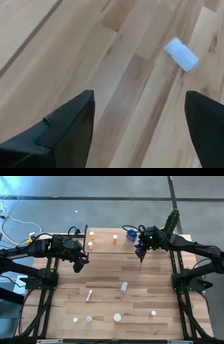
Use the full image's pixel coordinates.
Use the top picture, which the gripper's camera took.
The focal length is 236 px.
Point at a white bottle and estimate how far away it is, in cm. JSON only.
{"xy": [181, 54], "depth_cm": 42.4}
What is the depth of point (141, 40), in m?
0.444
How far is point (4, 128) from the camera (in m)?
0.328
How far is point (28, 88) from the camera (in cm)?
35.7
